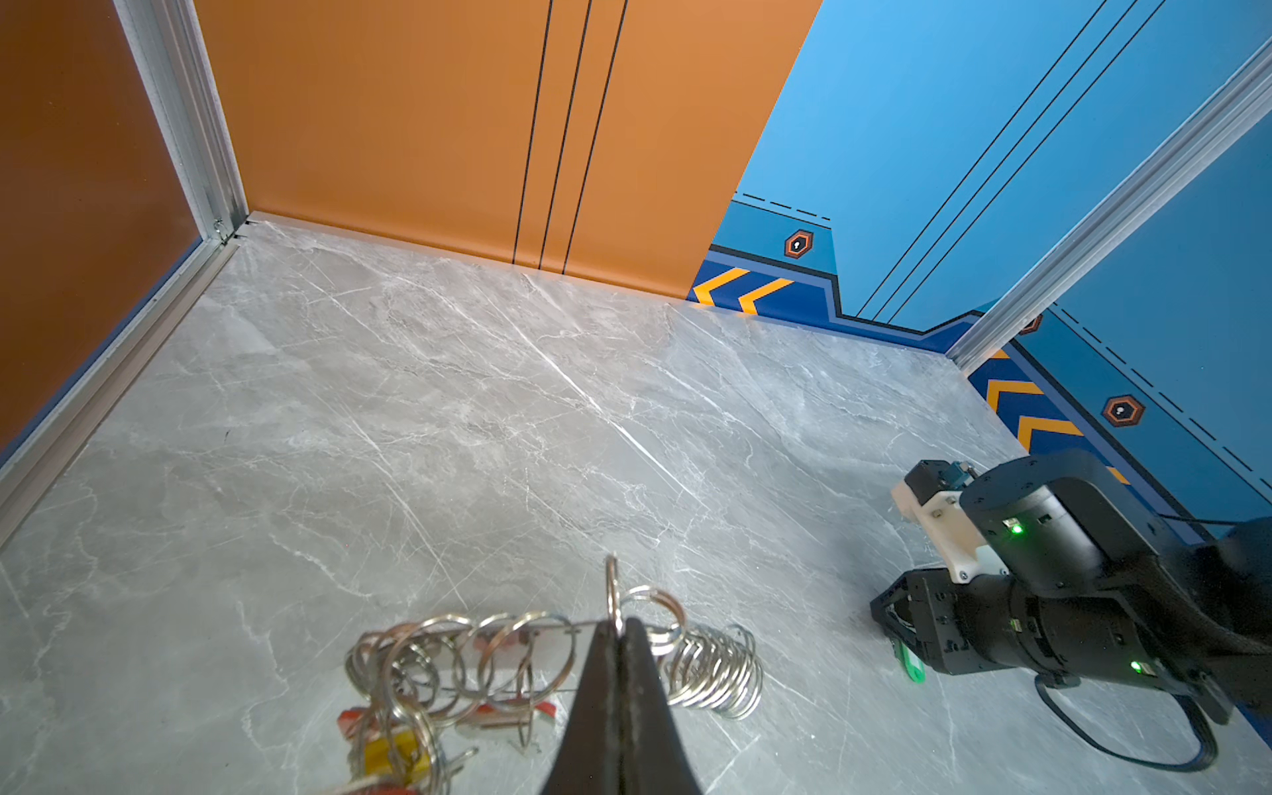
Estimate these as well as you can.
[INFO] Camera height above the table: 0.355 m.
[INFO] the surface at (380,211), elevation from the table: 0.015 m.
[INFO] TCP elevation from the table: 0.257 m.
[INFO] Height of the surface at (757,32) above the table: 0.310 m.
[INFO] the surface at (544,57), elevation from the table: 0.226 m.
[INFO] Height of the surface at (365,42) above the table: 0.188 m.
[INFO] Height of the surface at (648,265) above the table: 0.023 m.
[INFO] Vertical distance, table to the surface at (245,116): 0.087 m.
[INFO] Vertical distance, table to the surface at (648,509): 0.000 m.
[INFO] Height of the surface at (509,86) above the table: 0.189 m.
